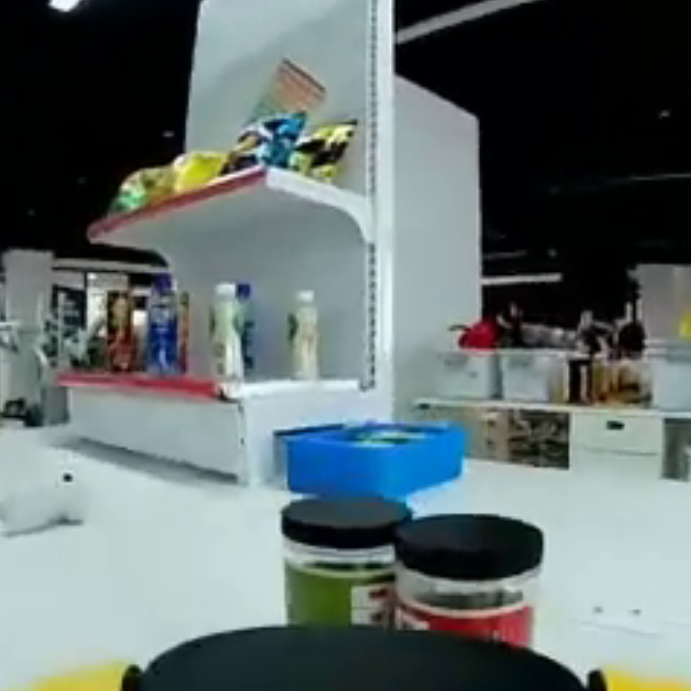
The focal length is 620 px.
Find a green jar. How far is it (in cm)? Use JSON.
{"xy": [341, 535], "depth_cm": 35.3}
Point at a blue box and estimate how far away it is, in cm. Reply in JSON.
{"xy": [346, 460], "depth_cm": 90.8}
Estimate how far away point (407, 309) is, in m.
3.172
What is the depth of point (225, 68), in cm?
154.7
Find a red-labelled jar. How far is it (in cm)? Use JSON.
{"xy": [468, 570], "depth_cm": 30.0}
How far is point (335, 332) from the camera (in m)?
1.276
